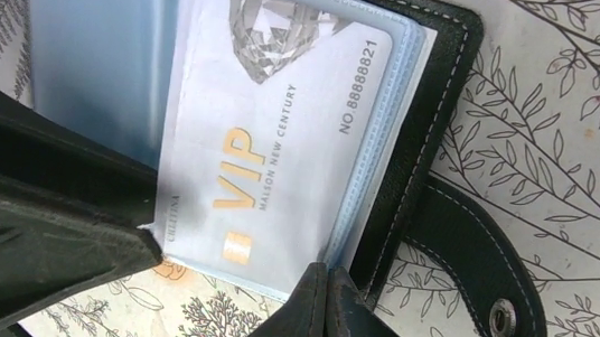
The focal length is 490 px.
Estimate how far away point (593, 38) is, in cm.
10.6
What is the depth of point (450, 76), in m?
0.119
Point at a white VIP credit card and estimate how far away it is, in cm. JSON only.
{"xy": [281, 65], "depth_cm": 12.6}
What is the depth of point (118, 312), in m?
0.220
